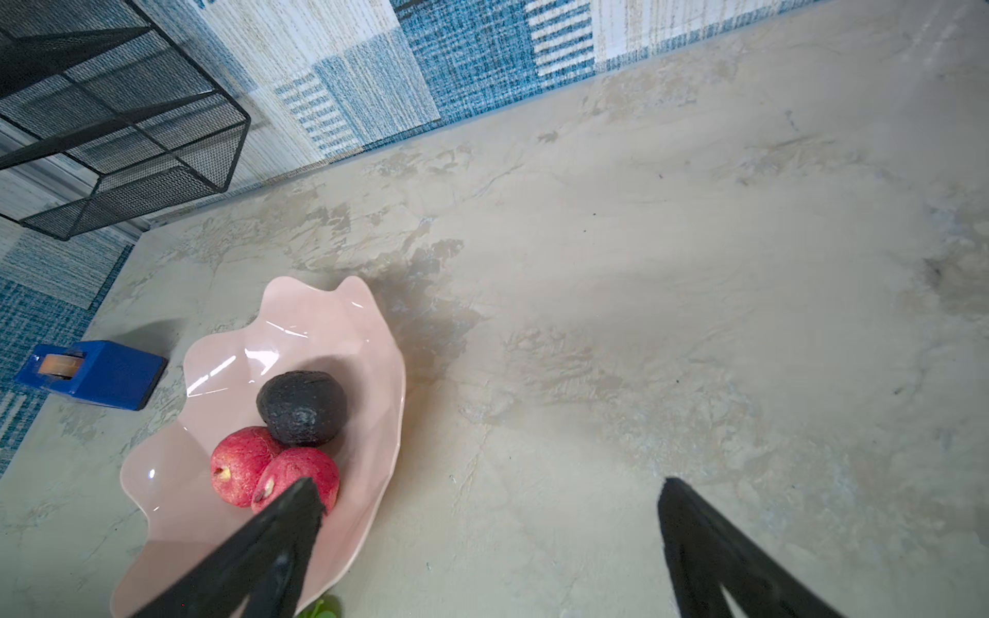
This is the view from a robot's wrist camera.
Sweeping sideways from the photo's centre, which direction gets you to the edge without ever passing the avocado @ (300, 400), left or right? right
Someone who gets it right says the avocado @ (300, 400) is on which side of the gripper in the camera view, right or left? left
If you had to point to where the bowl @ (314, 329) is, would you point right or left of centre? left
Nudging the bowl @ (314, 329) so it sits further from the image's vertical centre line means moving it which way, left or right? left
